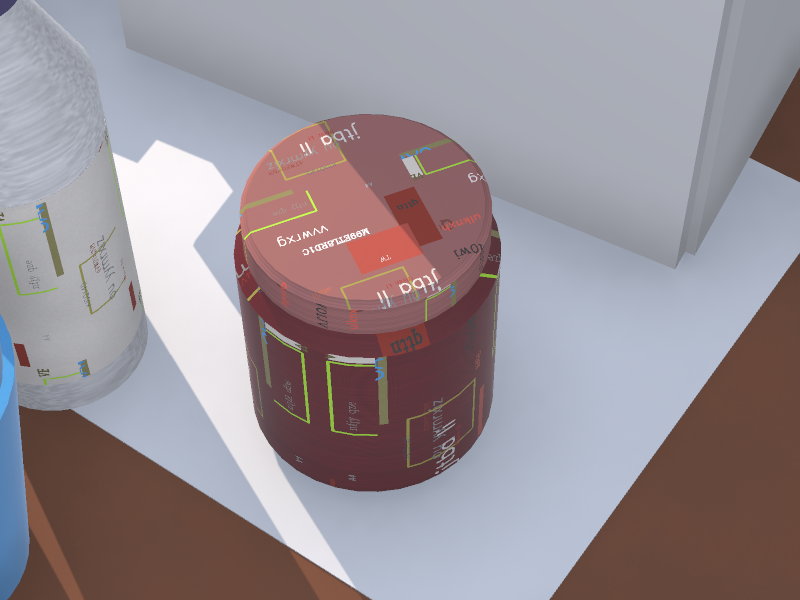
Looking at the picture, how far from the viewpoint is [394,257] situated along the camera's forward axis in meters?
0.50

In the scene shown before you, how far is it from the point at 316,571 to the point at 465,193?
0.13 meters

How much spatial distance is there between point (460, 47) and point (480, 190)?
92 mm

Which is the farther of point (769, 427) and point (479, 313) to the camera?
point (769, 427)

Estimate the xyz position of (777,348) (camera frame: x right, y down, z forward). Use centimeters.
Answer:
(12.4, 1.6, 59.8)

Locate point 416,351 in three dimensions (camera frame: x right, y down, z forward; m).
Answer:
(0.005, 0.014, 0.503)

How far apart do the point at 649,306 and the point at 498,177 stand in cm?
6.9

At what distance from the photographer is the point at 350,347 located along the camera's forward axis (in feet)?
1.64

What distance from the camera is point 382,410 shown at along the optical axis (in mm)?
523

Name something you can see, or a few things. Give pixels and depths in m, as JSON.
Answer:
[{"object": "jar", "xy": [369, 300], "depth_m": 0.488}]

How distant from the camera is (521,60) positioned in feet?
1.89

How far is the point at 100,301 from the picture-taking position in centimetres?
55.3

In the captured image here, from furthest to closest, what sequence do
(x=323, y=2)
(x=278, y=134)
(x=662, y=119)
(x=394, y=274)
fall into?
1. (x=278, y=134)
2. (x=323, y=2)
3. (x=662, y=119)
4. (x=394, y=274)

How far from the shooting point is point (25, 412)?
0.58 m

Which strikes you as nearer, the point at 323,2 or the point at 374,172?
the point at 374,172

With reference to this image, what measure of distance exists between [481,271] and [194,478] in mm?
124

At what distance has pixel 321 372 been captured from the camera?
0.51 m

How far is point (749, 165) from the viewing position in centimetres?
64.3
